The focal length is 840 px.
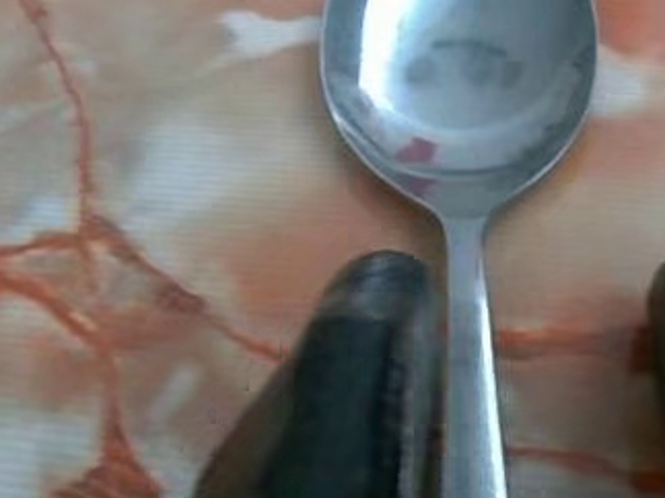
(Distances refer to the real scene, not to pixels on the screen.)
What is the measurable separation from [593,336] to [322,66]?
0.197 ft

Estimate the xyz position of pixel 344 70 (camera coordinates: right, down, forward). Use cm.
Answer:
(0.2, -2.8, 13.5)

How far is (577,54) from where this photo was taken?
5.05 inches

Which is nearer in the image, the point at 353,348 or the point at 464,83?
the point at 353,348

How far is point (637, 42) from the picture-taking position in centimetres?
12.1

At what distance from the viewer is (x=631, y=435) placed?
0.09 m

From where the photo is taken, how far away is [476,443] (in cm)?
9.8

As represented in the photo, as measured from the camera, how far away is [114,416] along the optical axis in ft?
0.32

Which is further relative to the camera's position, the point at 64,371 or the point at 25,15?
the point at 25,15

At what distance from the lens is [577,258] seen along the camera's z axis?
0.331ft

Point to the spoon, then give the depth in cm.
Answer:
(462, 56), 13.0 cm

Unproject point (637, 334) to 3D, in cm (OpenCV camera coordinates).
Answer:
(3.6, 1.0, 9.4)

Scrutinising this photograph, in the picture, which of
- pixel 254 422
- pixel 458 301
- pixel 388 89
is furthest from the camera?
pixel 388 89

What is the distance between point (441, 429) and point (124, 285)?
0.04 metres

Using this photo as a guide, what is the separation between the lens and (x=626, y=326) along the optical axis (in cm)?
9.5

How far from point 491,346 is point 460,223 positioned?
20 millimetres

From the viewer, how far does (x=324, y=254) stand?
0.353 feet
